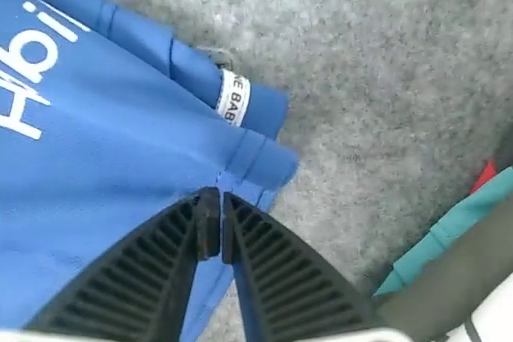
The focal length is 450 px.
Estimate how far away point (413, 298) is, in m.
0.149
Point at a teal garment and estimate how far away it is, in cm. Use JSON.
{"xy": [442, 238], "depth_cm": 16.7}
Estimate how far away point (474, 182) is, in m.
0.180
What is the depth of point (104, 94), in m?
0.136
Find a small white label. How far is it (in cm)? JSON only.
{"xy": [234, 97], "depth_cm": 15.8}
